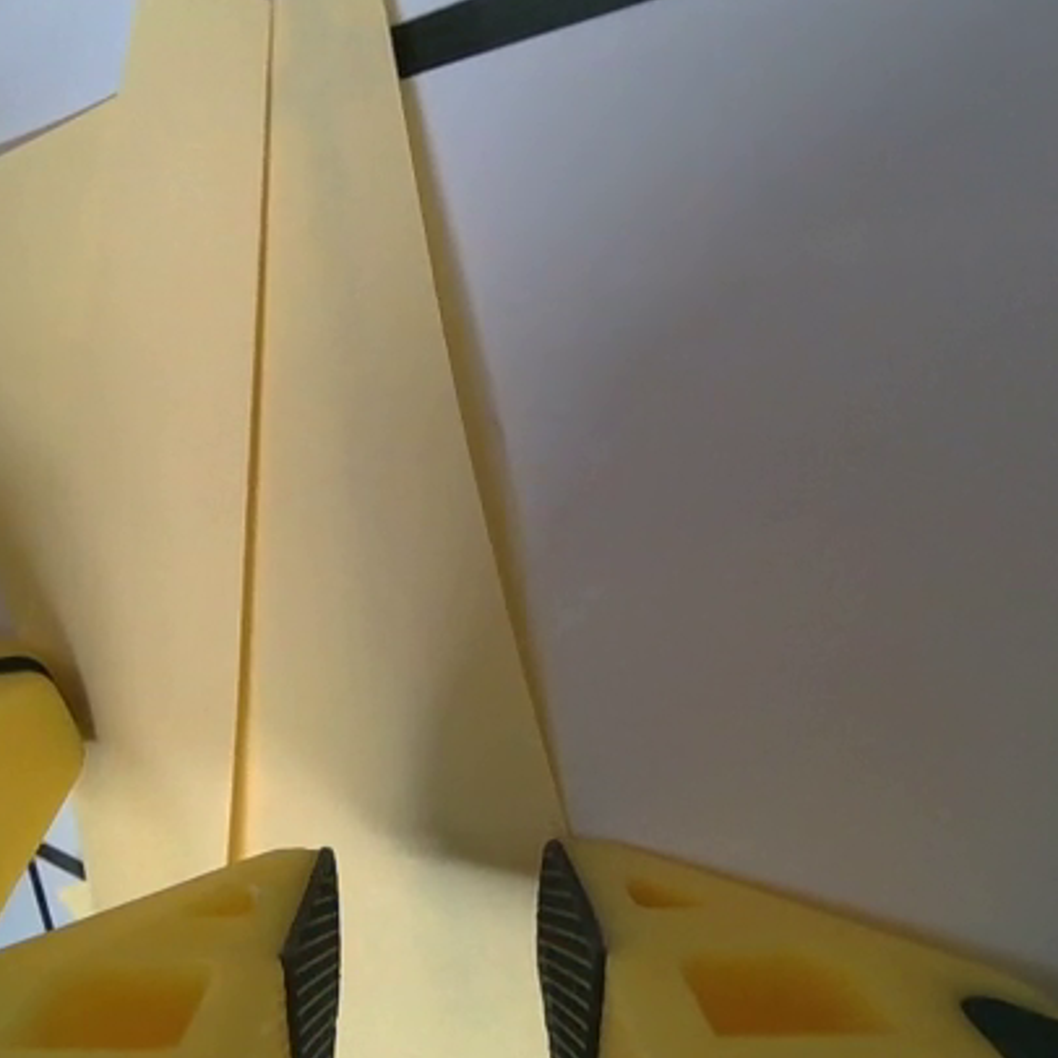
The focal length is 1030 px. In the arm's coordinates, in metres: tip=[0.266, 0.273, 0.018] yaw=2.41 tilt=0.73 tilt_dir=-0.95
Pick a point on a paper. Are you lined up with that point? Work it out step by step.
Paper: pixel (345, 532)
Going straight down, the gripper lands at: (490, 860)
Gap right in the image: about -0.018 m
Gap up in the image: about 0.030 m
Image right, in the arm's axes = (cos(yaw), sin(yaw)) = (cos(2.41), sin(2.41)) = (-0.744, 0.668)
Image up, in the arm's axes = (-sin(yaw), cos(yaw)) = (-0.668, -0.744)
Move = gap right * image right + gap up * image up = -0.018 * (-0.744, 0.668) + 0.030 * (-0.668, -0.744) = (-0.007, -0.034) m
Goal = tip + move = (0.266, 0.273) + (-0.007, -0.034) = (0.259, 0.239) m
Distance to move = sqrt((-0.007)^2 + (-0.034)^2) = 0.035 m
Lined up (within 0.02 m)? 0.035 >= 0.02, so no
